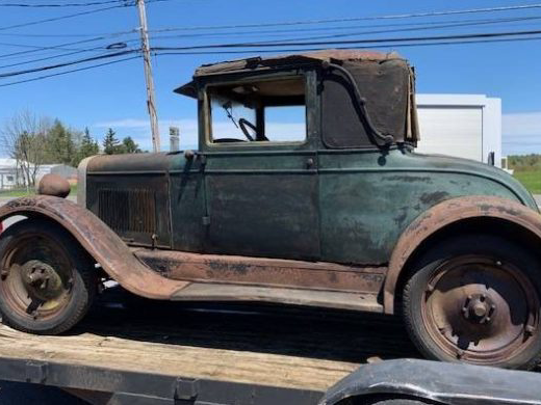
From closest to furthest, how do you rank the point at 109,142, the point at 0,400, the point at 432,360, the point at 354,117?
1. the point at 432,360
2. the point at 354,117
3. the point at 0,400
4. the point at 109,142

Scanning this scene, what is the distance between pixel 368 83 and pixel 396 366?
1.70m

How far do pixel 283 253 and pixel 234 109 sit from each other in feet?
3.61

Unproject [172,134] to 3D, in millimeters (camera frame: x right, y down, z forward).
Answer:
(-813, -564, 4871)

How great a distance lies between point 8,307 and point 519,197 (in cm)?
329

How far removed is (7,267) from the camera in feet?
13.0

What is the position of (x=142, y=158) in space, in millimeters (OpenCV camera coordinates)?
(-920, -317, 4225)

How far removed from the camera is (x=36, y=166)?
5898 cm

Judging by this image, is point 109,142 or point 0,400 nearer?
point 0,400

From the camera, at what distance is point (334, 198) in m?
3.47

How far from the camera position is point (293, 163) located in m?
3.55

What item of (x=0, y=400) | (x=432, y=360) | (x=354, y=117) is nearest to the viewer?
(x=432, y=360)

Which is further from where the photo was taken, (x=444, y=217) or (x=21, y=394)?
(x=21, y=394)

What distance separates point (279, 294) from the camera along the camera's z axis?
339cm

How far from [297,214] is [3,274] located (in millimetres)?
2019

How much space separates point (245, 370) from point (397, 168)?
4.60 ft

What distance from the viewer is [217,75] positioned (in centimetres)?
375

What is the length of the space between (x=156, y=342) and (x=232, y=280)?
61 cm

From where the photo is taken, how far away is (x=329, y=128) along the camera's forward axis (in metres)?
3.49

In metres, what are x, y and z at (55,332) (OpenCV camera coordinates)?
(-1.37, 0.83, 3.78)

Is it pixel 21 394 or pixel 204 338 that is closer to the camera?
pixel 204 338

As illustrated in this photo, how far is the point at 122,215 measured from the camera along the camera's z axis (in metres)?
4.26

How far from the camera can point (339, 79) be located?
348cm
